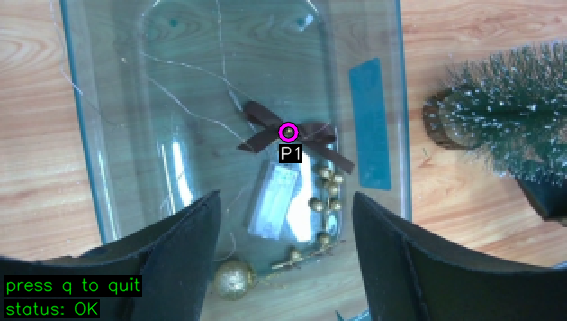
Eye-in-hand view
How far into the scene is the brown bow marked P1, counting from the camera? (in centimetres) 30.0 cm
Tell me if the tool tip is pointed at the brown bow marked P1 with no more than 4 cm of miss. no
